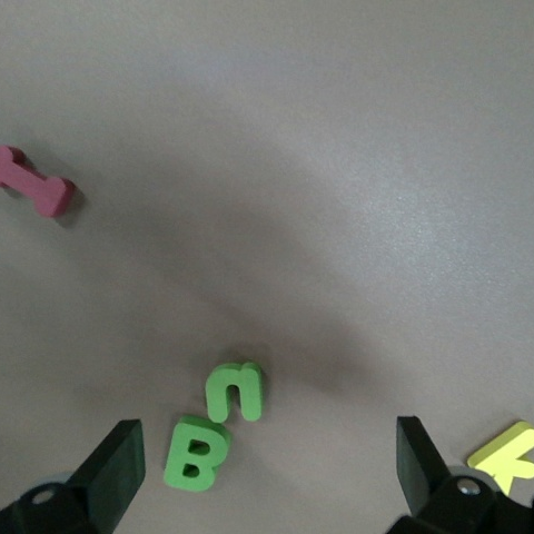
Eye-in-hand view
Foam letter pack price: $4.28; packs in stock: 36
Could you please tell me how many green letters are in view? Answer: There are two green letters.
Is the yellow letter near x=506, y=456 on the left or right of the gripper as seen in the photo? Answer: right
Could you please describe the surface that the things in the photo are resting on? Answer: A plain, smooth grey surface
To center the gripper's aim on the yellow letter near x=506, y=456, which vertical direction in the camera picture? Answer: down
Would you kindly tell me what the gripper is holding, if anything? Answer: The gripper isn't holding anything.
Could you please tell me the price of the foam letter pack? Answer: $4.28
